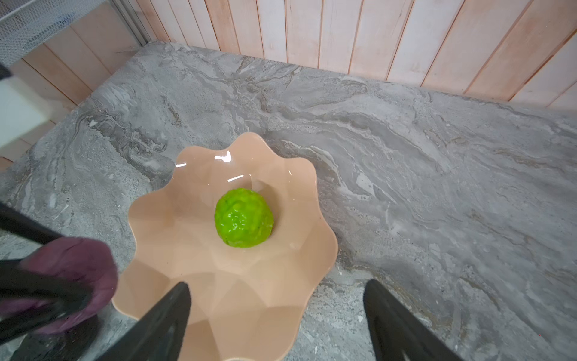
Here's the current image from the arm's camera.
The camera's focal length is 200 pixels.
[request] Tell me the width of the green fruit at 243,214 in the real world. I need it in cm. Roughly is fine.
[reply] 7 cm
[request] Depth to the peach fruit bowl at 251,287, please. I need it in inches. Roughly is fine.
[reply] 10 in
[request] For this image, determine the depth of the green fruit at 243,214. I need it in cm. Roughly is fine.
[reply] 23 cm
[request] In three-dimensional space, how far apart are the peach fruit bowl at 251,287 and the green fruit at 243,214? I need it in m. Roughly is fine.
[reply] 0.09 m
